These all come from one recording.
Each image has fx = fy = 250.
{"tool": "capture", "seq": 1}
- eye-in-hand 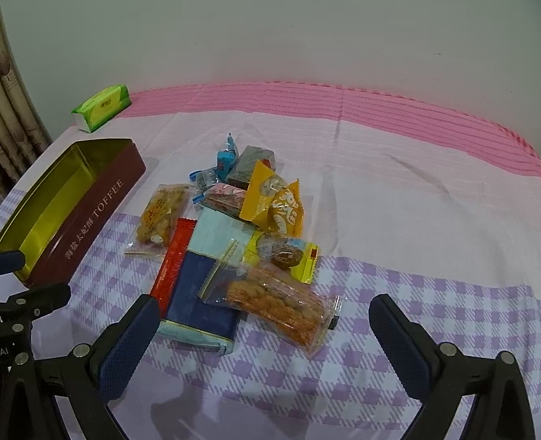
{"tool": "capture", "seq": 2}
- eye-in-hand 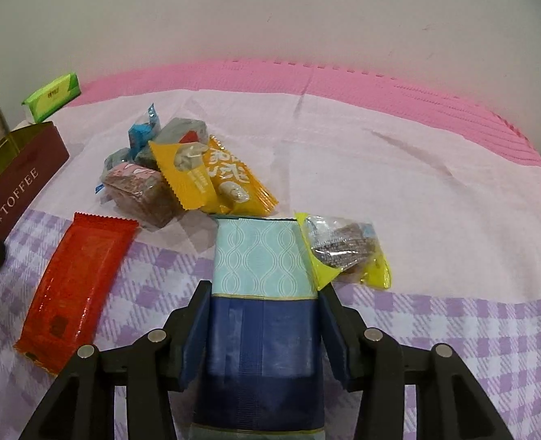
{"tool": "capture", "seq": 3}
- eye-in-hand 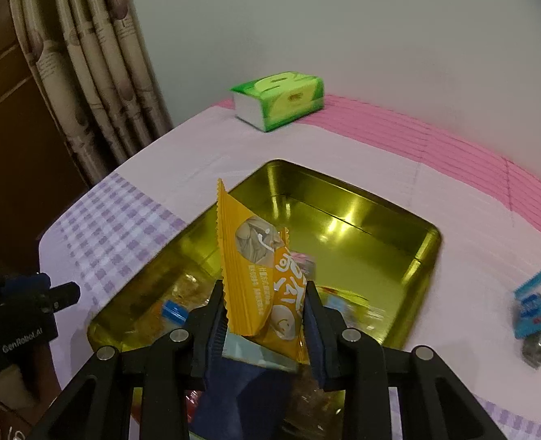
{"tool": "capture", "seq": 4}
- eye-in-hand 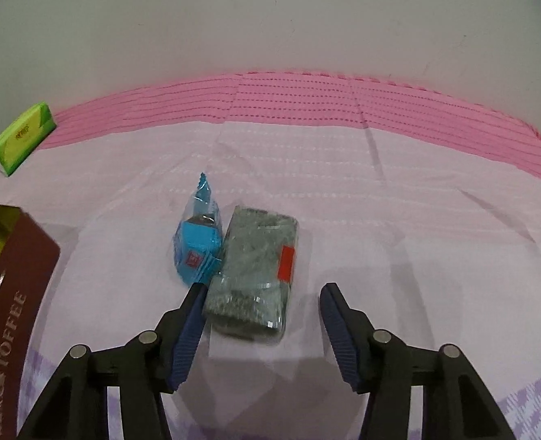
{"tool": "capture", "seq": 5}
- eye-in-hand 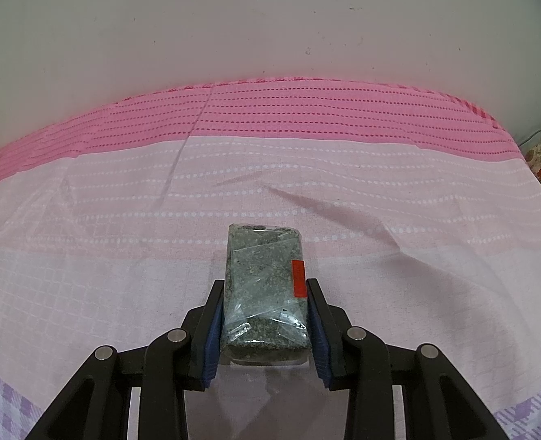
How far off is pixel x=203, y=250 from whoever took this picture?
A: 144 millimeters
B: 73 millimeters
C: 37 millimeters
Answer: A
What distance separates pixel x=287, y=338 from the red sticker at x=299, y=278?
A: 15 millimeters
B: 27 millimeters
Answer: B
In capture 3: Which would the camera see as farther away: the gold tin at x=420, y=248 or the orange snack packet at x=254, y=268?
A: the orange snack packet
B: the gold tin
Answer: B
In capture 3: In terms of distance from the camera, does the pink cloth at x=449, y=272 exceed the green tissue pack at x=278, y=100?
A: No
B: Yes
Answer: A
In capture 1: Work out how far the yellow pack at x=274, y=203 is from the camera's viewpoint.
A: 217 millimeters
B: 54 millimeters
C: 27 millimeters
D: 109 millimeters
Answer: A
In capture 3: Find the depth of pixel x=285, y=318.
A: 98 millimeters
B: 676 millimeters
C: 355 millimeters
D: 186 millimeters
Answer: A
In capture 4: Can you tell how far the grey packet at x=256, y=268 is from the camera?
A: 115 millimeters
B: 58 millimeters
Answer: A
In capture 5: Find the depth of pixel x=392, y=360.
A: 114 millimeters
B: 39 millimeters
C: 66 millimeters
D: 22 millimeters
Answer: C
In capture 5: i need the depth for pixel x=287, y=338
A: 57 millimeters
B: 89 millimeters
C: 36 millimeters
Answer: B
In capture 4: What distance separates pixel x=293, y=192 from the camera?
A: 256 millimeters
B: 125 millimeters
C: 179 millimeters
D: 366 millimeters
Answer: C
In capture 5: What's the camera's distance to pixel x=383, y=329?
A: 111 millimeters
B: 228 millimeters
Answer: A
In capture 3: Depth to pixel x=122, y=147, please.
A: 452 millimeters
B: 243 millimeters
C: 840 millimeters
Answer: C
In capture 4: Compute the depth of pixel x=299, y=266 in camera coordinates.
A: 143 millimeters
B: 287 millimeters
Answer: A
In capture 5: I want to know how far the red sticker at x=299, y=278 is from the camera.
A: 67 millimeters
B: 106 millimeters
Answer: B
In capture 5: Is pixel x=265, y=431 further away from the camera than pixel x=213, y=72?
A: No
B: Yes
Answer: A
